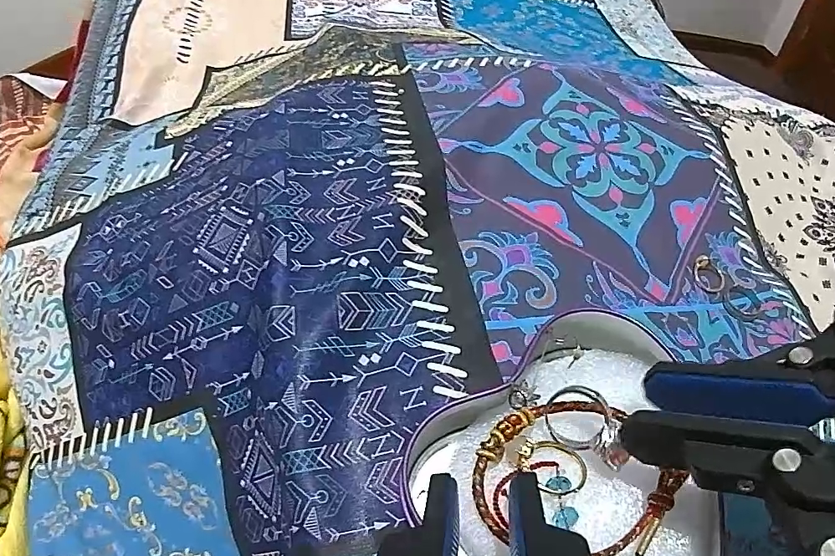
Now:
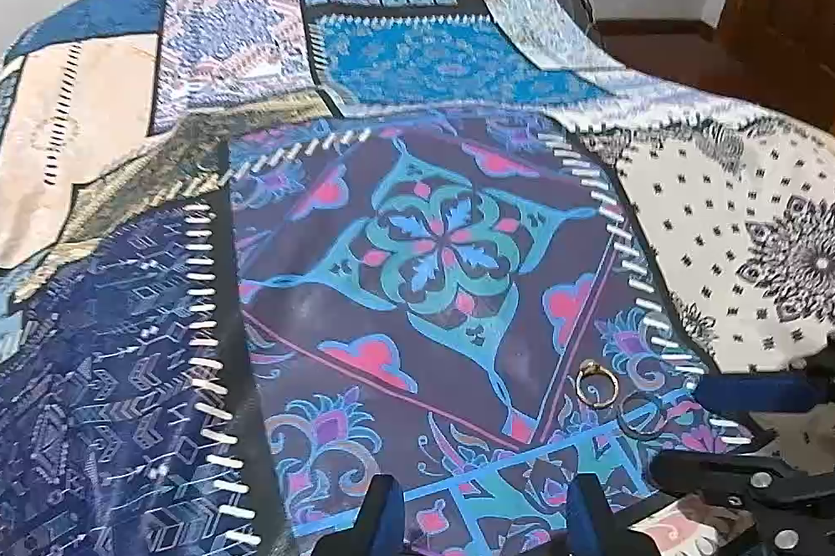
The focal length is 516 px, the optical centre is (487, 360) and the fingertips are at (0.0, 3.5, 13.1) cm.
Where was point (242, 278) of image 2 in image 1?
[440, 137]
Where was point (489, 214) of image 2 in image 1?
[634, 138]
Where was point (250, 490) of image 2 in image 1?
[444, 290]
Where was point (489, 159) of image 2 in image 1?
[628, 101]
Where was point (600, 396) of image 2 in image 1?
[710, 284]
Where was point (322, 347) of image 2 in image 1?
[506, 200]
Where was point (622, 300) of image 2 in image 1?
[724, 224]
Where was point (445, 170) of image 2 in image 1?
[597, 100]
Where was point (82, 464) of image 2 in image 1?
[265, 254]
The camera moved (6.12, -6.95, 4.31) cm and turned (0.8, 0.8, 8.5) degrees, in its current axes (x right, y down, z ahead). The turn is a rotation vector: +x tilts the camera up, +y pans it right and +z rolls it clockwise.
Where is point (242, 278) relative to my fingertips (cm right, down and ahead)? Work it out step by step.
Match in image 1: (440, 137)
Lens distortion: too large to triangulate
Estimated depth ≈ 20.4 cm
Right of the camera ≈ -10.7 cm
Down from the camera ≈ -3.6 cm
From the fingertips = (right, down, depth) - fingertips = (-10.7, -3.6, 20.4) - (0.0, 3.5, 13.1) = (-10.7, -7.1, 7.3) cm
Between the fingers? no
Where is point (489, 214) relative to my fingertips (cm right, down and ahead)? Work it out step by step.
Match in image 1: (634, 138)
Lens distortion: too large to triangulate
Estimated depth ≈ 23.5 cm
Right of the camera ≈ 0.1 cm
Down from the camera ≈ -6.9 cm
From the fingertips = (right, down, depth) - fingertips = (0.1, -6.9, 23.5) - (0.0, 3.5, 13.1) = (0.1, -10.4, 10.4) cm
Between the fingers? no
